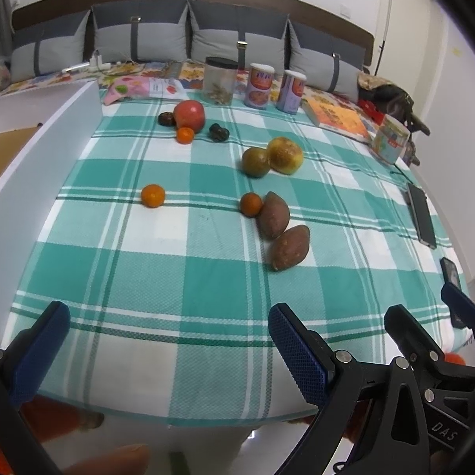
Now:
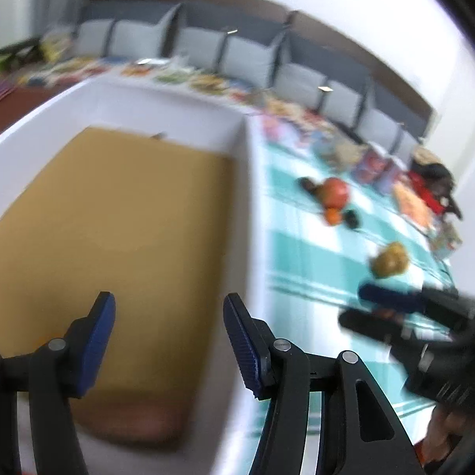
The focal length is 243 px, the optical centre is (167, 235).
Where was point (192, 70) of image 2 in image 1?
[110, 65]
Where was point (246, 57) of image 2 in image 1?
[157, 37]
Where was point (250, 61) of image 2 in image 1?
[161, 40]
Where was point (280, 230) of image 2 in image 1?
[118, 158]
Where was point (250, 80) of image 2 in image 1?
[167, 57]
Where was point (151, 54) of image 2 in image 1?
[76, 61]
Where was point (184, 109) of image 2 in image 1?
[44, 98]
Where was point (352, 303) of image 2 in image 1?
[193, 200]
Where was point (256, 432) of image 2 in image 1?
hidden
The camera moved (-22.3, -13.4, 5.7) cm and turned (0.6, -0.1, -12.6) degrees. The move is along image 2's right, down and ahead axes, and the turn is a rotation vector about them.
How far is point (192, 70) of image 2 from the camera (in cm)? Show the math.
In image 1: (110, 65)
Lens distortion: too large to triangulate
Depth ≈ 101.0 cm
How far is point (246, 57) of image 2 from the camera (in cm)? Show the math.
In image 1: (157, 37)
Lens distortion: too large to triangulate
Depth ≈ 94.9 cm
